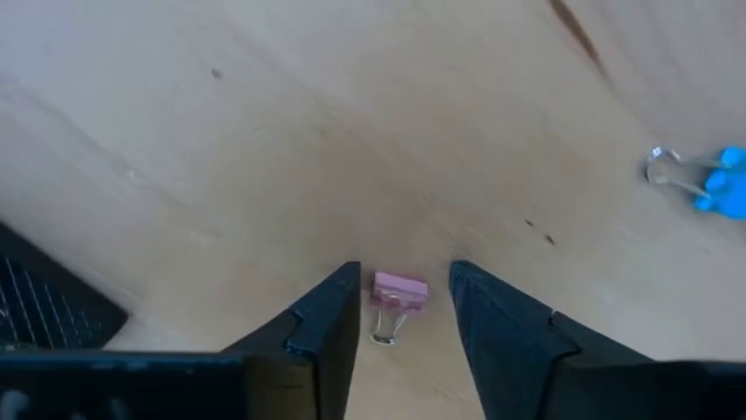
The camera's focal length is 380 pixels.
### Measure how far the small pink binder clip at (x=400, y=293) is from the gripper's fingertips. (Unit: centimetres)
1.4

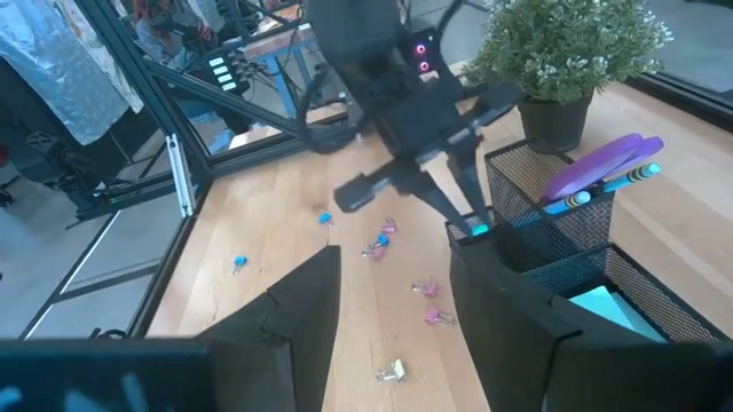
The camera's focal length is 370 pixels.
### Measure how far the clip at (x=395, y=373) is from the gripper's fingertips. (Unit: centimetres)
23.2

